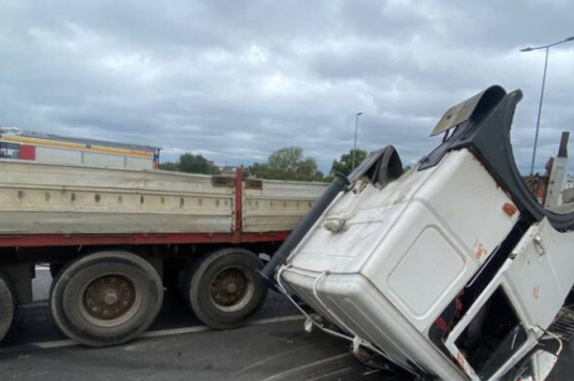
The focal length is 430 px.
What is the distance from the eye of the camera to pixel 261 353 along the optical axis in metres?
4.57

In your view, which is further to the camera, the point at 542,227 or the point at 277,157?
the point at 277,157

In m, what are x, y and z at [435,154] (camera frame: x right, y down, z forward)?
(1.28, -0.31, 3.59)

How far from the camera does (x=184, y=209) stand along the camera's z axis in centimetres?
509

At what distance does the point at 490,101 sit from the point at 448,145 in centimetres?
52

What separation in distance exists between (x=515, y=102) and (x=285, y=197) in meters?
3.11

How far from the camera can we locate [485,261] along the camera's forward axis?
10.2 feet

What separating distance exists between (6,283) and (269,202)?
2880mm

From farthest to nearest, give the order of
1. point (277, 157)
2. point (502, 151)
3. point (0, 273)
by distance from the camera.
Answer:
point (277, 157)
point (0, 273)
point (502, 151)

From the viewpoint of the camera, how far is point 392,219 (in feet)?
9.70

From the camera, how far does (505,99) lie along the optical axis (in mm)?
3374

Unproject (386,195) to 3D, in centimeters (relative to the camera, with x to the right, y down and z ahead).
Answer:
(87, 5, 364)

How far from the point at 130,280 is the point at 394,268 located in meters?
3.24

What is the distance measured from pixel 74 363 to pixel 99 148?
40.2ft

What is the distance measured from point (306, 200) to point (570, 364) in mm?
3586

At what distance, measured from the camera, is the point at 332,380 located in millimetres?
3877

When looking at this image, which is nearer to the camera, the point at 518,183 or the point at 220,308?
the point at 518,183

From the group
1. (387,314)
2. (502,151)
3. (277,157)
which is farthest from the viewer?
(277,157)

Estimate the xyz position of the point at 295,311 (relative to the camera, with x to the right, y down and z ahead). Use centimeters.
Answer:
(14, 175, 618)

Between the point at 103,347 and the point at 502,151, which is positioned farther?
the point at 103,347

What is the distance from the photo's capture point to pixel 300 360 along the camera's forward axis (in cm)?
435

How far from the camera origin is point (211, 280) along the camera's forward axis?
5.30 m

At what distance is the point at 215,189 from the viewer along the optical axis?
5310 mm
